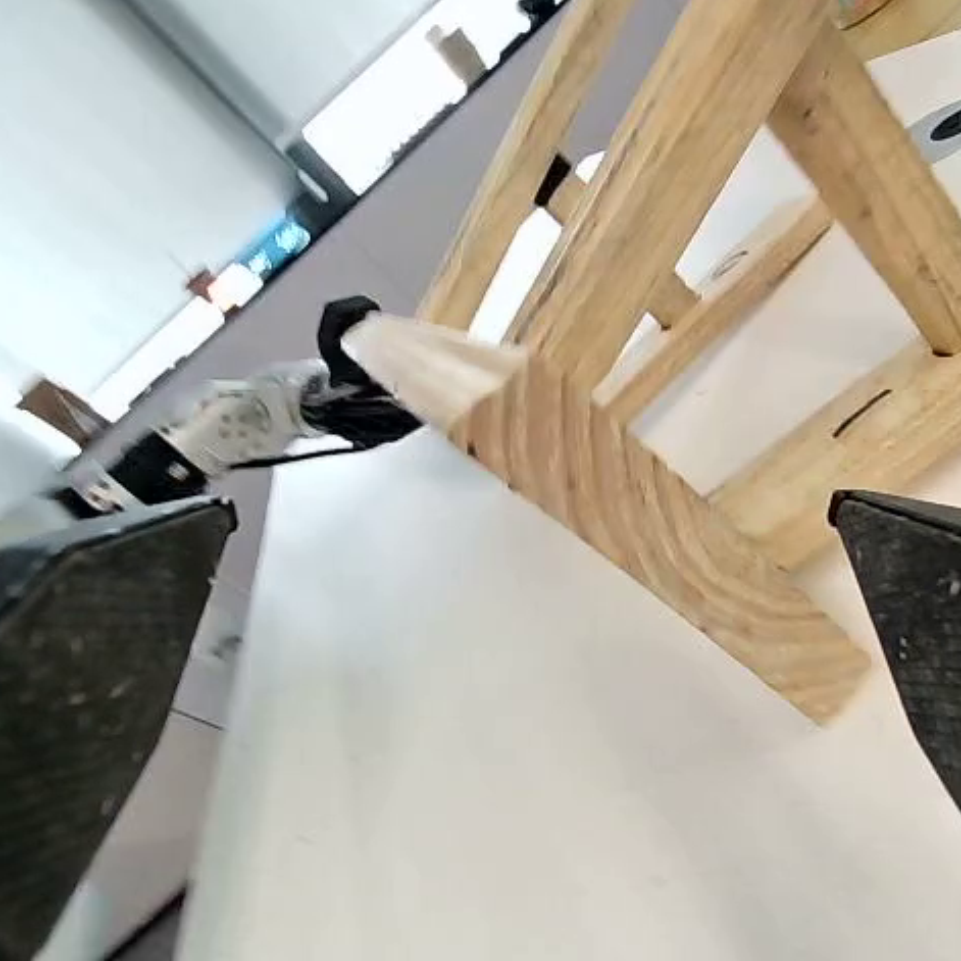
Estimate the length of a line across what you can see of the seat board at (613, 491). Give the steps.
Actual size ≈ 2.5 cm
Edge pixels: (580, 535), (646, 449)
Size in pixels = √((646 - 580)² + (535 - 449)²) = 108 px
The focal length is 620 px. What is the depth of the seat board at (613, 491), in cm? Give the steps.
Distance from the camera = focal length · actual size / size in pixels = 620 · 2.5 / 108 = 14.4 cm
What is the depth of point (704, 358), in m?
0.35
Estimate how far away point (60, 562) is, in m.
0.06
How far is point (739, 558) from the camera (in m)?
0.16
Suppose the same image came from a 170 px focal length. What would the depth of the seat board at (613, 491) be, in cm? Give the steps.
Distance from the camera = focal length · actual size / size in pixels = 170 · 2.5 / 108 = 3.9 cm
